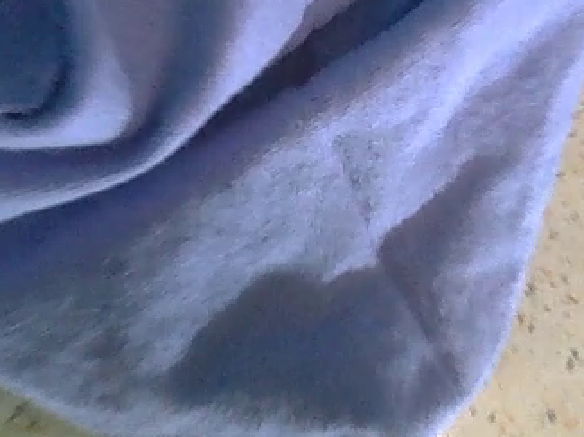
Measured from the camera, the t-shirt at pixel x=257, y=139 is 0.106 meters away.
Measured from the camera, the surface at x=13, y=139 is 0.086 meters away.
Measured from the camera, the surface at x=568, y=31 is 0.124 meters away.
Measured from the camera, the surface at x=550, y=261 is 0.161 meters away.
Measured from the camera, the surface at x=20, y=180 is 0.091 meters away.
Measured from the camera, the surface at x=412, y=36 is 0.108 meters away.
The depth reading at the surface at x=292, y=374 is 0.122 meters.
